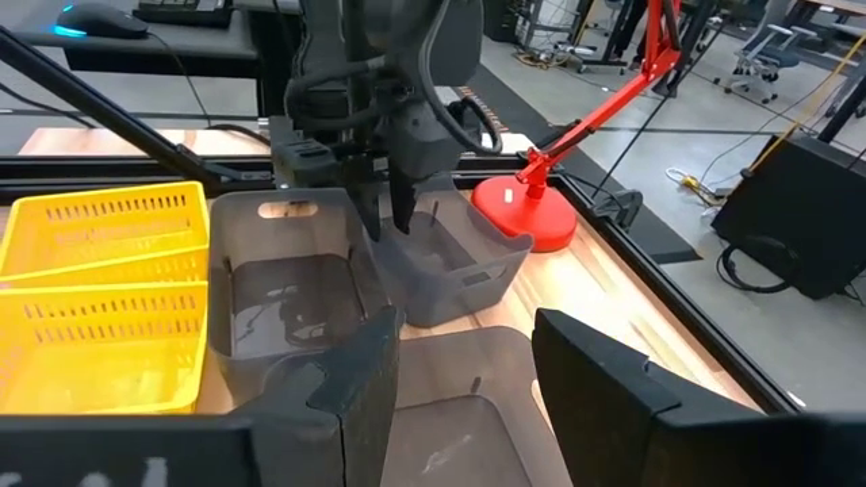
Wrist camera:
how far to strafe and how far to raise or lower to aim at the yellow basket seen at x=103, y=344
(Unit: meters) Format: JSON Positive means right and down.
Answer:
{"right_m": -0.283, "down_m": 0.147}
Given the gripper's current pointing direction, how far ahead of the fingertips is the yellow basket seen at x=103, y=344? (Unit: meters) Format: JSON
Answer:
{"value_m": 0.214}
What is the fingertip distance to the dark grey basket seen at x=443, y=291? (Unit: meters) Format: JSON
Answer:
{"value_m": 0.298}
